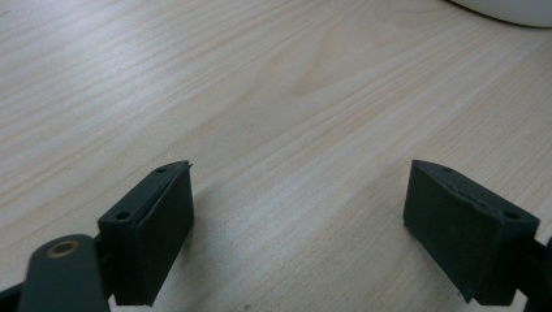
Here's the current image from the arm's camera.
What's the depth to pixel (110, 190)?
(A) 197 mm
(B) 112 mm
(B)
Report the point-to-point distance between pixel (163, 295) and pixel (441, 137).
(A) 36 mm
(B) 248 mm
(C) 68 mm
(D) 130 mm
(D)
Distance from pixel (405, 260) to pixel (363, 285)?
18 mm
Tell me the distance from the viewpoint to pixel (363, 285).
(A) 61 mm
(B) 39 mm
(C) 97 mm
(D) 153 mm
(C)
What's the z-distance of pixel (441, 137) from the camera?
(A) 17 mm
(B) 127 mm
(C) 33 mm
(D) 65 mm
(B)
